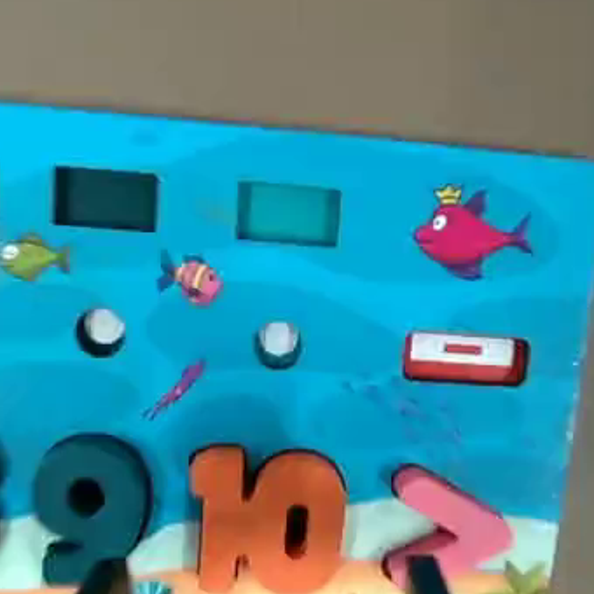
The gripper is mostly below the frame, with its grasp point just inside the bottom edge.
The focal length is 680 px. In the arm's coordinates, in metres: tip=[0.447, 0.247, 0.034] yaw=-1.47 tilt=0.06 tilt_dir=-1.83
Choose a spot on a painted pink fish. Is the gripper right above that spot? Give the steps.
Painted pink fish: at (456, 240)
Spot straight below the gripper: (272, 538)
Error right in the picture ≈ 0.048 m
Error up in the picture ≈ 0.077 m
Picture right, in the arm's axes = (cos(yaw), sin(yaw)) = (cos(-1.47), sin(-1.47)) = (0.101, -0.995)
Picture up, in the arm's axes = (-sin(yaw), cos(yaw)) = (0.995, 0.101)
Move = error right × picture right + error up × picture up = 0.048 × (0.101, -0.995) + 0.077 × (0.995, 0.101) = (0.081, -0.040) m
Target = tip + move = (0.447, 0.247) + (0.081, -0.040) = (0.528, 0.207) m
Length of the move = √(0.081² + (-0.040)²) = 0.090 m
Lined up (within 0.02 m)? 0.090 ≥ 0.02, so no
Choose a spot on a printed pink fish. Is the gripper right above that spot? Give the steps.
Printed pink fish: at (196, 276)
Spot straight below the gripper: (272, 538)
Error right in the picture ≈ -0.018 m
Error up in the picture ≈ 0.068 m
Picture right, in the arm's axes = (cos(yaw), sin(yaw)) = (cos(-1.47), sin(-1.47)) = (0.101, -0.995)
Picture up, in the arm's axes = (-sin(yaw), cos(yaw)) = (0.995, 0.101)
Move = error right × picture right + error up × picture up = -0.018 × (0.101, -0.995) + 0.068 × (0.995, 0.101) = (0.066, 0.025) m
Target = tip + move = (0.447, 0.247) + (0.066, 0.025) = (0.513, 0.272) m
Length of the move = √(0.066² + 0.025²) = 0.071 m
Lined up (within 0.02 m)? 0.071 ≥ 0.02, so no
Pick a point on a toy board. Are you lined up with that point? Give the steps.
Toy board: at (262, 364)
Spot straight below the gripper: (272, 538)
Error right in the picture ≈ -0.002 m
Error up in the picture ≈ 0.044 m
Picture right, in the arm's axes = (cos(yaw), sin(yaw)) = (cos(-1.47), sin(-1.47)) = (0.101, -0.995)
Picture up, in the arm's axes = (-sin(yaw), cos(yaw)) = (0.995, 0.101)
Move = error right × picture right + error up × picture up = -0.002 × (0.101, -0.995) + 0.044 × (0.995, 0.101) = (0.044, 0.006) m
Target = tip + move = (0.447, 0.247) + (0.044, 0.006) = (0.491, 0.253) m
Length of the move = √(0.044² + 0.006²) = 0.044 m
Lined up (within 0.02 m)? 0.044 ≥ 0.02, so no
